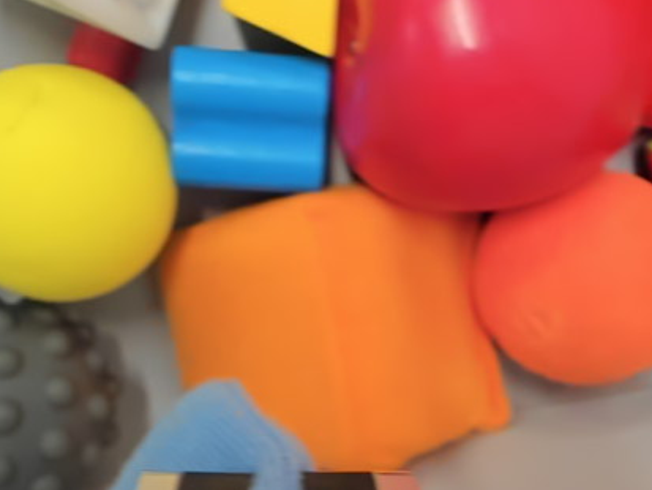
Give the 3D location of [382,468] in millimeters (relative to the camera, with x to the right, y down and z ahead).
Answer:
(16, 62, 219)

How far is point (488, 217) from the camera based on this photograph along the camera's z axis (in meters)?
0.23

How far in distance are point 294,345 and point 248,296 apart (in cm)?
1.9

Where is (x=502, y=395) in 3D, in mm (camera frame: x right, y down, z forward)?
(52, 45, 236)

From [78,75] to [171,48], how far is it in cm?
4.0

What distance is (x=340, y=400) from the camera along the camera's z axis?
214 millimetres

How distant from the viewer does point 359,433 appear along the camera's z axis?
0.709 feet

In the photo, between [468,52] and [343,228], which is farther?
[343,228]

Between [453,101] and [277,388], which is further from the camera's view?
[277,388]

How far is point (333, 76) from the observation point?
8.21 inches

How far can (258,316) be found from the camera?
21.9 cm

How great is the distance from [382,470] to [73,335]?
0.10 m

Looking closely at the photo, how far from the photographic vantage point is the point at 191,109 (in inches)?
8.34

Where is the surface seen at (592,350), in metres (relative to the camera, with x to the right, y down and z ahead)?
(0.068, 0.027, 0.204)

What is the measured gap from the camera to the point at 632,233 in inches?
7.86

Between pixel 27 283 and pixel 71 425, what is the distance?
0.04m

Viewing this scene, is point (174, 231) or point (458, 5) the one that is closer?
point (458, 5)

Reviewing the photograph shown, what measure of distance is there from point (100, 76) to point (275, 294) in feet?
0.24

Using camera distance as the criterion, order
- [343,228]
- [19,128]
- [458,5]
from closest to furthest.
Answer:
1. [458,5]
2. [19,128]
3. [343,228]

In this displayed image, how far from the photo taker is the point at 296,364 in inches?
8.53

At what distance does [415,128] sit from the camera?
7.07 inches

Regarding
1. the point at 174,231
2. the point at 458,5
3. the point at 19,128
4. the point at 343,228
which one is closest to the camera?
the point at 458,5

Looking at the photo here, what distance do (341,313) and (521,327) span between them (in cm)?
4.7
